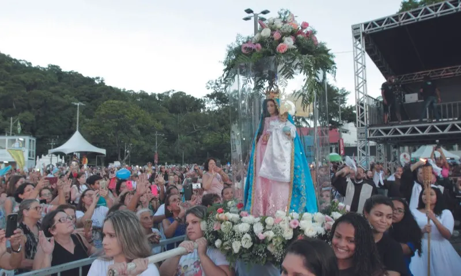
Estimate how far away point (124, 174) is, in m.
8.375
